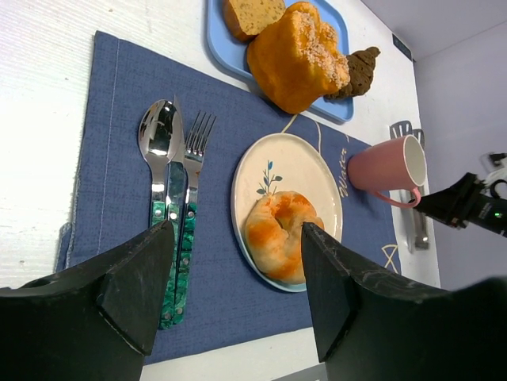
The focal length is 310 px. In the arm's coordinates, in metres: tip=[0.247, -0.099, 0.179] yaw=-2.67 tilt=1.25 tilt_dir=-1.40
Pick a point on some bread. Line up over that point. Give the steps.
Bread: pixel (273, 224)
Going straight down, the gripper lands at: (117, 247)
Gap right in the picture ≈ 0.154 m
Gap up in the picture ≈ 0.033 m
Picture right, in the arm's axes = (cos(yaw), sin(yaw)) = (cos(-2.67), sin(-2.67)) = (-0.891, -0.454)
Picture up, in the arm's axes = (-sin(yaw), cos(yaw)) = (0.454, -0.891)
Move = gap right × picture right + gap up × picture up = 0.154 × (-0.891, -0.454) + 0.033 × (0.454, -0.891) = (-0.122, -0.099) m
New position = tip + move = (0.247, -0.099) + (-0.122, -0.099) = (0.125, -0.198) m
Distance to move = √((-0.122)² + (-0.099)²) = 0.157 m
Lined up before moving (within 0.02 m)? 0.157 ≥ 0.02, so no
